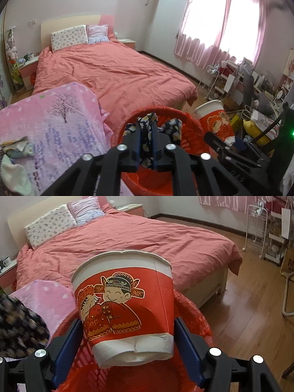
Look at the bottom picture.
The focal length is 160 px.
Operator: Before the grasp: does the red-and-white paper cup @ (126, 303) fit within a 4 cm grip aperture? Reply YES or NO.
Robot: NO.
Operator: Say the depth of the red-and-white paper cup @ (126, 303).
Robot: 3.9 in.
